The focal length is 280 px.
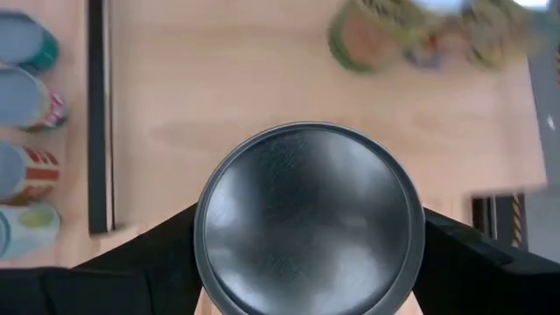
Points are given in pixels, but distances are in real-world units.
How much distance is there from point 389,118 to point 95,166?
0.797ft

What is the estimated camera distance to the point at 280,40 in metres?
0.26

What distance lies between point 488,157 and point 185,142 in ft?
0.95

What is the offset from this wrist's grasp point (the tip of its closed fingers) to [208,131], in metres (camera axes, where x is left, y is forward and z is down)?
(0.067, 0.126, -0.042)

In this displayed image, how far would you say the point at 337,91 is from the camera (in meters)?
0.26

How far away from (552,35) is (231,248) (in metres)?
0.30

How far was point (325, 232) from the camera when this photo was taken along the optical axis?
3.20 inches

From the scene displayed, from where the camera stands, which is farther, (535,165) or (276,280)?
(535,165)

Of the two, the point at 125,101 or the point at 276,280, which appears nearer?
the point at 276,280

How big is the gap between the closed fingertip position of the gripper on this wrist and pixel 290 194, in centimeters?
3.0

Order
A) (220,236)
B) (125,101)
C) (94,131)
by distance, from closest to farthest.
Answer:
(220,236)
(94,131)
(125,101)

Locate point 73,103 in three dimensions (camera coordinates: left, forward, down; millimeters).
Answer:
(259, 358, -71)

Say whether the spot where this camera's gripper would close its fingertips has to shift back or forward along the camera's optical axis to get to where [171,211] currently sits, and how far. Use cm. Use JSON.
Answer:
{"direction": "forward", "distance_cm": 11.3}

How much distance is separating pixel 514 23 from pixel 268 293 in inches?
10.24

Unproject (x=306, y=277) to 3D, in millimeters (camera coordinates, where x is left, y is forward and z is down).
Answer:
(-8, 81, 34)

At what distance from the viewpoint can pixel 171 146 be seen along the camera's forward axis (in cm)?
22.9

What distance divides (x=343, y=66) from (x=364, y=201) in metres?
0.21

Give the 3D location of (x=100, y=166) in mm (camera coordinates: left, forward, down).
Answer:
(118, 188, 5)

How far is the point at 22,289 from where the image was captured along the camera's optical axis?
0.116 ft

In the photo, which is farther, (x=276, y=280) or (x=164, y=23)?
(x=164, y=23)

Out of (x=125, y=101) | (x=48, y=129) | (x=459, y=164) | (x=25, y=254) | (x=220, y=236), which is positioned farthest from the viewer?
(x=48, y=129)

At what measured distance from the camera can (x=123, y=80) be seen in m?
0.23

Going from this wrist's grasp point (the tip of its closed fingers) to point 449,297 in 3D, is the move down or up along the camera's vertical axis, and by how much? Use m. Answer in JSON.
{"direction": "down", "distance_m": 0.017}

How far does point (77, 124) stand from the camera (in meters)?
0.36

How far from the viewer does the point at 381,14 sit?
186 mm

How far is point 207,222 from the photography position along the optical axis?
0.08 meters

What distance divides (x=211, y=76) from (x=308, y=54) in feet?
0.29
